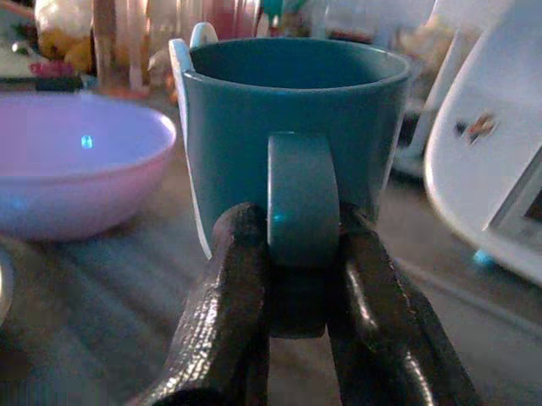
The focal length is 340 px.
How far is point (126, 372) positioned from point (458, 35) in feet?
1.751

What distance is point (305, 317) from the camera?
7.7 cm

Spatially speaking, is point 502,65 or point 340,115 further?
point 502,65

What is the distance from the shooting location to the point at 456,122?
25.0 cm

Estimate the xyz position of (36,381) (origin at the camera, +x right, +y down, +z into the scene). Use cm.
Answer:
(-9.7, 7.6, 14.2)

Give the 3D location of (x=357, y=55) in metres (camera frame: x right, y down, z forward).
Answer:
(0.035, -0.059, 0.140)

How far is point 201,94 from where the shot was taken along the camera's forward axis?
0.309ft

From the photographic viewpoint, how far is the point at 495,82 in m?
0.245

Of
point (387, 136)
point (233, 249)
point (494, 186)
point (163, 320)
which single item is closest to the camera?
point (233, 249)

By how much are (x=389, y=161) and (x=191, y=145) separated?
0.067 m

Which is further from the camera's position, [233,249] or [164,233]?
[164,233]

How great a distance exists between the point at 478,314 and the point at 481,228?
56 millimetres

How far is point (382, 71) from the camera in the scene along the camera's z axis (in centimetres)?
13.3

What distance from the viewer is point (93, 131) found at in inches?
10.51

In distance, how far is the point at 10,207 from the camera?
0.554 feet

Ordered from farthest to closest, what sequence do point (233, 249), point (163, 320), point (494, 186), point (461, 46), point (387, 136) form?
point (461, 46), point (494, 186), point (163, 320), point (387, 136), point (233, 249)

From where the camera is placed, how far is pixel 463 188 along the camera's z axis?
23.5 centimetres

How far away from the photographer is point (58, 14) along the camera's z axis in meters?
0.647

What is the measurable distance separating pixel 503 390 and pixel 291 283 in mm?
173

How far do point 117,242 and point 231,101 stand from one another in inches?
7.19

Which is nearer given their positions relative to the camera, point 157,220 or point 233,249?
point 233,249

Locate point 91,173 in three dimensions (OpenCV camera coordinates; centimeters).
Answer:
(-9.1, -1.3, 17.3)

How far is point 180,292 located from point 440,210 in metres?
0.179
